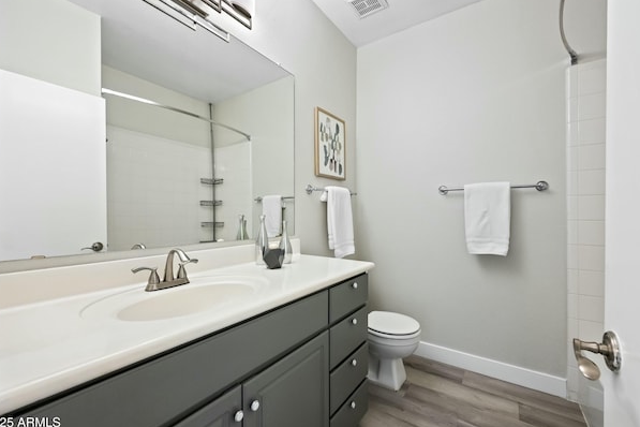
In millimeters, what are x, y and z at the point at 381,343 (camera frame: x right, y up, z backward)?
(363, -765, -1508)

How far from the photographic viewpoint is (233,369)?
666 mm

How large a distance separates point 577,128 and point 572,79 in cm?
28

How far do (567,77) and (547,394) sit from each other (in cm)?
186

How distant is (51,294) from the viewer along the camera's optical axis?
78cm

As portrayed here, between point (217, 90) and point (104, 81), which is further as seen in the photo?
point (217, 90)

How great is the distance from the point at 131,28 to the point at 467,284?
7.30ft

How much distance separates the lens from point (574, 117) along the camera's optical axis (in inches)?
56.6

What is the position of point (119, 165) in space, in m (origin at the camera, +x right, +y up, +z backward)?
(-0.72, 0.17, -0.95)

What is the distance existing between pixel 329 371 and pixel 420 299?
46.4 inches

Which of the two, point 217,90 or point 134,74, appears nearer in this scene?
point 134,74

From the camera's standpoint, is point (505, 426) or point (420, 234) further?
point (420, 234)

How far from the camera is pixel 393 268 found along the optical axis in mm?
2052

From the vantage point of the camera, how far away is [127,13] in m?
0.97

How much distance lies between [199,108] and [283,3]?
93 centimetres

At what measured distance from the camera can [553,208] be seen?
59.0 inches

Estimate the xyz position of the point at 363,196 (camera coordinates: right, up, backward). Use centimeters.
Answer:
(38, 14, -222)

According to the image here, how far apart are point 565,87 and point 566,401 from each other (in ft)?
5.93

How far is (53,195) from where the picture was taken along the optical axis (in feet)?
2.66

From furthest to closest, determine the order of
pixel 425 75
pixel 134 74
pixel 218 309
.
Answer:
pixel 425 75 → pixel 134 74 → pixel 218 309

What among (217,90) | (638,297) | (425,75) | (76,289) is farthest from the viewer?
(425,75)

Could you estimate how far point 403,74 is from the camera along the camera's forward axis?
2017 millimetres

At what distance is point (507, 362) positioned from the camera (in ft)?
5.37
